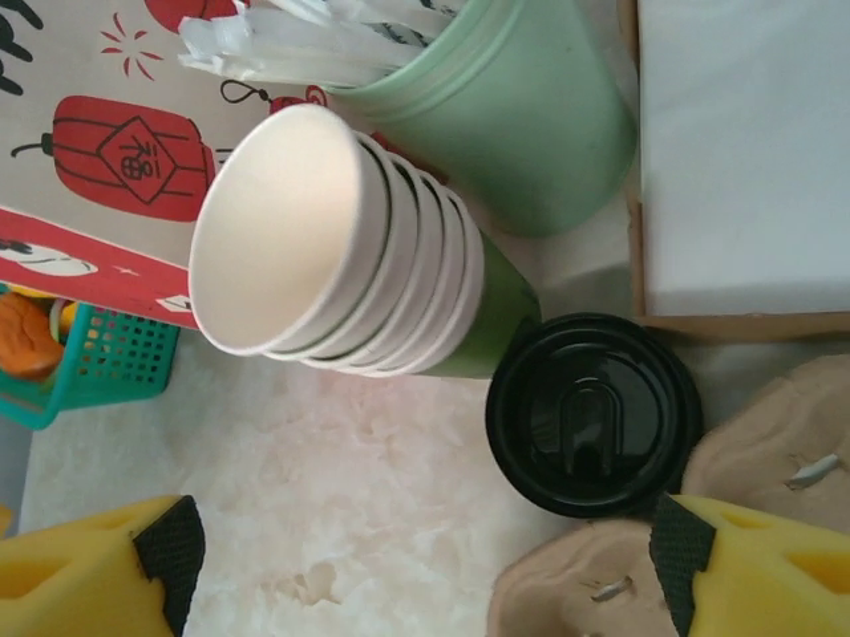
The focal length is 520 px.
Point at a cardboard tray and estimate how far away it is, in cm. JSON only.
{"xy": [745, 328], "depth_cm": 21.0}
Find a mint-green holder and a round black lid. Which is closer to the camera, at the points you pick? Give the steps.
Mint-green holder: at (511, 105), depth ≈ 20.9 cm
Round black lid: at (594, 412), depth ≈ 24.5 cm
Compare the depths: 20.9 < 24.5
Answer: mint-green holder
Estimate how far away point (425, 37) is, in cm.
17.6
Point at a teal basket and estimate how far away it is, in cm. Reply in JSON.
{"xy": [120, 354], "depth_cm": 45.9}
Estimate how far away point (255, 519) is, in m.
0.400
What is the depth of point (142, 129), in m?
0.202
